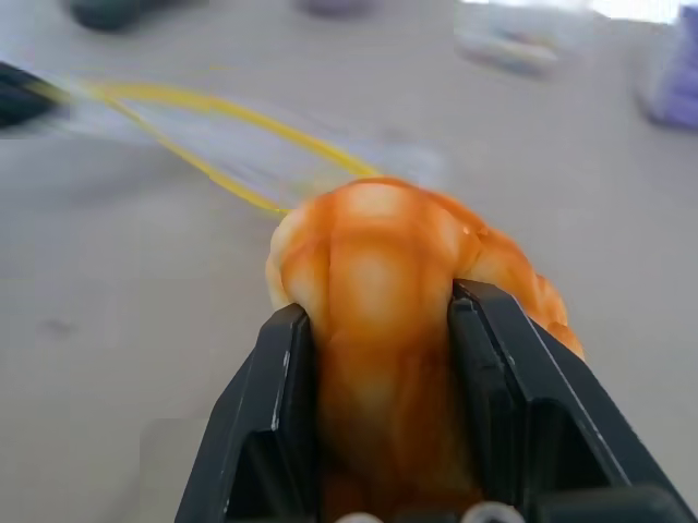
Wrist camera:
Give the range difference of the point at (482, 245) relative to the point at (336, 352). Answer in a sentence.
The point at (482, 245) is farther by 25 mm.
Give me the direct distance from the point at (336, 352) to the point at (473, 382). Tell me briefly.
23 mm or so.
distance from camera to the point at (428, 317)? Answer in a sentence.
Its depth is about 75 mm.
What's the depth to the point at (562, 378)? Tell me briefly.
62 mm, roughly.
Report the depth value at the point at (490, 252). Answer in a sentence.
The point at (490, 252) sits about 99 mm away.
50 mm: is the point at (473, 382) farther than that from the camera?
yes
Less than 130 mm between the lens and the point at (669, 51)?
no
